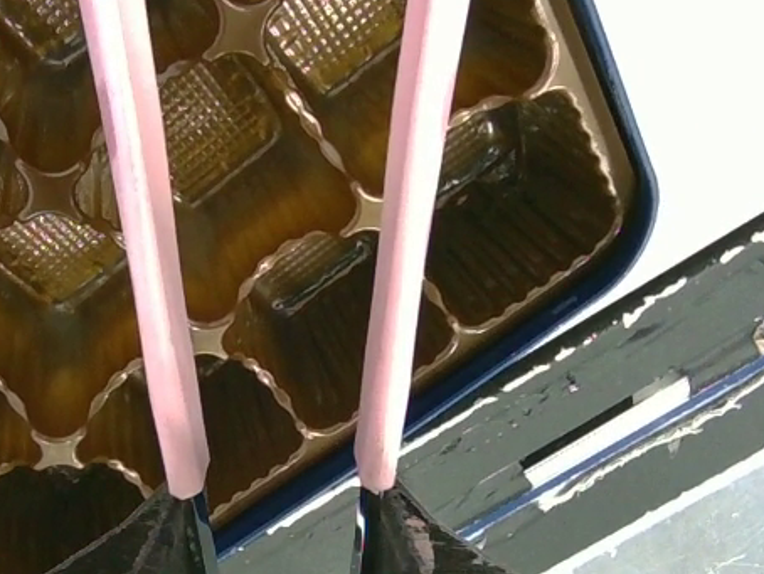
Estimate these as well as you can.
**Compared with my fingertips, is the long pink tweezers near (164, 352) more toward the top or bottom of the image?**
top

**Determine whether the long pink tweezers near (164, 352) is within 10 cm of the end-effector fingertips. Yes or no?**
yes

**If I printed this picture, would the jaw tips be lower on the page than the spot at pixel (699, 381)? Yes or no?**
yes

